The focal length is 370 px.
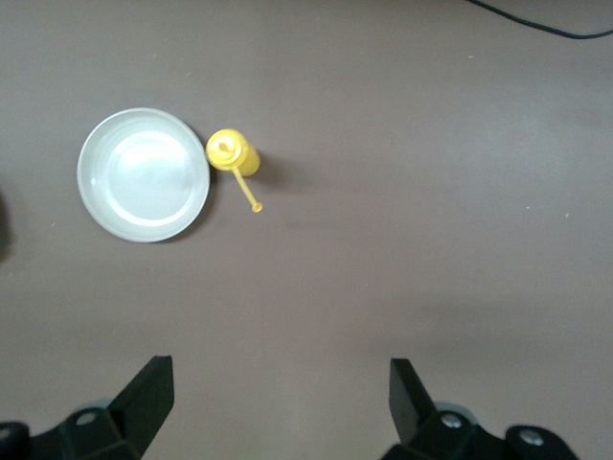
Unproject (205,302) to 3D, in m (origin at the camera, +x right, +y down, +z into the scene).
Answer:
(-0.168, 0.115, 0.600)

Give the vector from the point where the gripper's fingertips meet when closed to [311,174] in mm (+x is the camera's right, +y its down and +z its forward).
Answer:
(15, -148, 416)

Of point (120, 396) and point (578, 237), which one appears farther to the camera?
point (578, 237)

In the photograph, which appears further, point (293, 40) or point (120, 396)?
point (293, 40)

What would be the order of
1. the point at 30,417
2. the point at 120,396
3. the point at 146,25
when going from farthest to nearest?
the point at 30,417, the point at 146,25, the point at 120,396

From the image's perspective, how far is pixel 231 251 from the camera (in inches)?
23.29

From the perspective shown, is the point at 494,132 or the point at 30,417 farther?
the point at 30,417

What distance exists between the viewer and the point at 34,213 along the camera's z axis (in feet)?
1.927

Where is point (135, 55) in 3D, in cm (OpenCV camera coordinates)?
(-26.6, -27.1, 56.3)

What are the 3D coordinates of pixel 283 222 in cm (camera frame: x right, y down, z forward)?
(-3.9, -1.4, 58.7)

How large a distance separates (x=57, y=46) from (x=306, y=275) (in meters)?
0.520

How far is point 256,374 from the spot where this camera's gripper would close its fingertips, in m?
0.487

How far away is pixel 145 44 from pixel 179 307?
413 millimetres

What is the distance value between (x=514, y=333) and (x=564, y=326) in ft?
0.271

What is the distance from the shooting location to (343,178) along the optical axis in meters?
0.580

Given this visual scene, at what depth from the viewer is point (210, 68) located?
565 millimetres

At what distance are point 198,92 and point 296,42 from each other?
0.550 feet

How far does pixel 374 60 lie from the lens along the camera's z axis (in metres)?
0.564

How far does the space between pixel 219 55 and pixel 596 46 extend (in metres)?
0.575

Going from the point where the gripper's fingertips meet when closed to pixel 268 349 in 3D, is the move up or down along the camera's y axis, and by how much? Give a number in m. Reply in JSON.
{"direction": "down", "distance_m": 0.133}

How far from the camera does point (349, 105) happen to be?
57.0cm

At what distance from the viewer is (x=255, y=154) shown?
52.0 cm

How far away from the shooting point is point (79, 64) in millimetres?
565

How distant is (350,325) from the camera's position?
602 millimetres

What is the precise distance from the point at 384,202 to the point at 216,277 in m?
0.292

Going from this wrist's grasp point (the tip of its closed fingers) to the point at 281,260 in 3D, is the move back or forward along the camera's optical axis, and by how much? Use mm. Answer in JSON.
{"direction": "forward", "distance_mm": 429}

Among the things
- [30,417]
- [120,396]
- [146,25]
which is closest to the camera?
[120,396]
